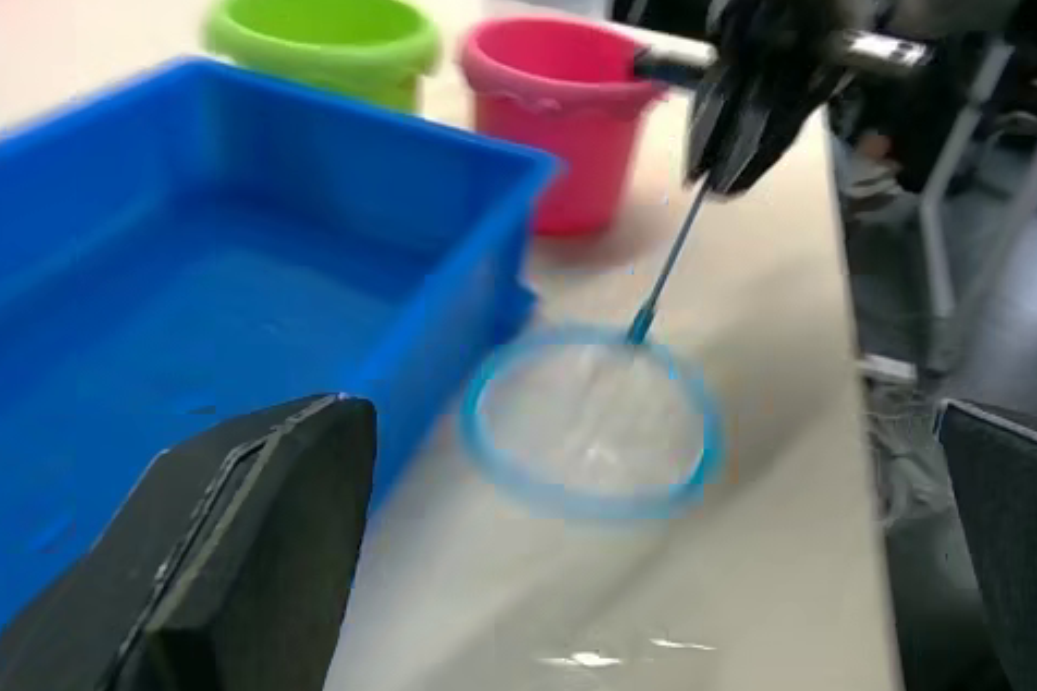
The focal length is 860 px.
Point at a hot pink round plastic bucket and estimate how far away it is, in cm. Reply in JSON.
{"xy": [554, 86], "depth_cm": 42.2}
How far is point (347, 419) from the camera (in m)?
0.088
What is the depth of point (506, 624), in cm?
30.0
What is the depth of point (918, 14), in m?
0.403
